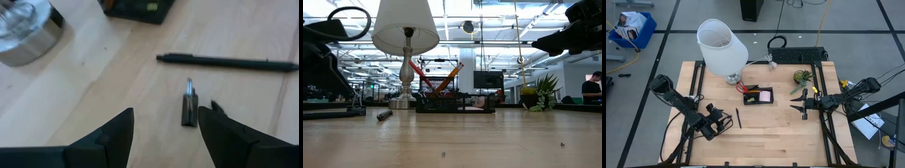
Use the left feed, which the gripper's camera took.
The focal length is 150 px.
[INFO] further back: the small black clip at (189, 107) or the point at (24, 33): point at (24, 33)
[INFO] closest to lens, the point at (100, 82) or the point at (33, 54): point at (100, 82)
[INFO] the point at (89, 13) camera range (millimetres): 262
[INFO] nearer item, the point at (28, 64) vs the point at (285, 43): point at (285, 43)
[INFO] estimated depth of the point at (175, 136) (millimetres): 142
[INFO] dist the small black clip at (189, 107) to the point at (28, 64) (millimetres): 250
[INFO] line length the point at (285, 43) to the point at (175, 136) (millimetres): 155
